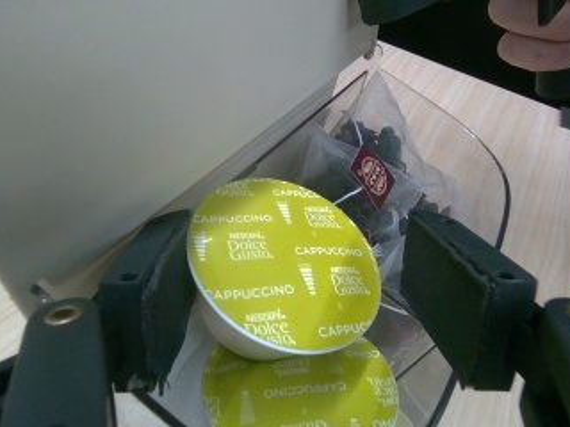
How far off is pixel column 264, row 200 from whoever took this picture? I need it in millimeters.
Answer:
About 97 mm from the camera.
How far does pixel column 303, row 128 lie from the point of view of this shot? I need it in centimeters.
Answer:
Roughly 15.5 cm from the viewpoint.
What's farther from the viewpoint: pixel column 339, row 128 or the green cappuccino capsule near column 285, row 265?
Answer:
Pixel column 339, row 128 is further away.
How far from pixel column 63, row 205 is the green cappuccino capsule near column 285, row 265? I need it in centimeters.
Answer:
Just about 4.8 cm.
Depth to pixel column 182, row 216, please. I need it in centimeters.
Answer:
Looks like 8.8 cm.
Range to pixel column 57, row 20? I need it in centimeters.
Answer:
I'd estimate 5.9 cm.
